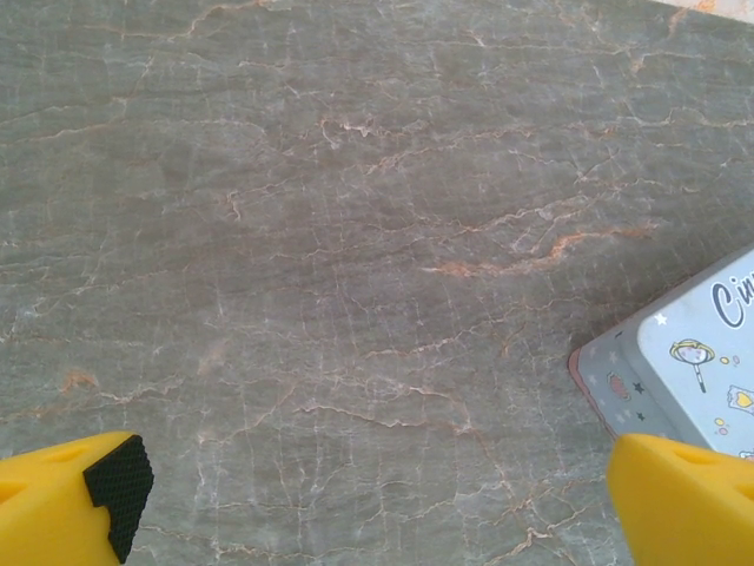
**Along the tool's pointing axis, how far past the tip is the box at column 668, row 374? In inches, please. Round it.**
about 4 inches

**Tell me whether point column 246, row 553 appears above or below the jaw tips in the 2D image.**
below

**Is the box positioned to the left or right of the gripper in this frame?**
right

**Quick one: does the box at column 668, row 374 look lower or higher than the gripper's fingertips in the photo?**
higher

